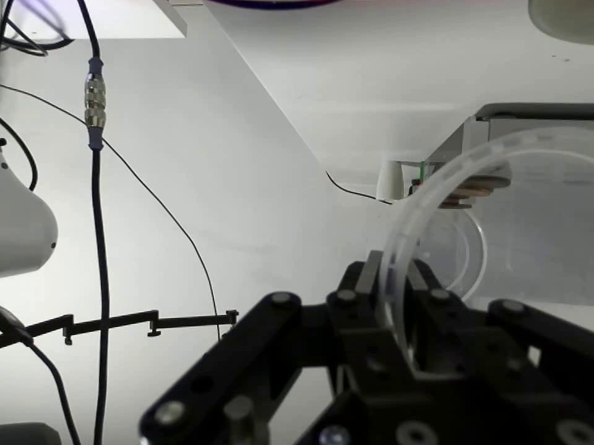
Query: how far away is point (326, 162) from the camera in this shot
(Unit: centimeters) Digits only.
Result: 120.1
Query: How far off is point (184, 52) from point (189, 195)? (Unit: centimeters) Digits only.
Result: 66.2
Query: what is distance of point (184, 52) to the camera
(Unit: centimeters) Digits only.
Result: 196.0
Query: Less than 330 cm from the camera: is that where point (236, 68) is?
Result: yes
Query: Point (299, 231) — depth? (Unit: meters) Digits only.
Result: 1.926
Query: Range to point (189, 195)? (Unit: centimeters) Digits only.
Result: 194.9
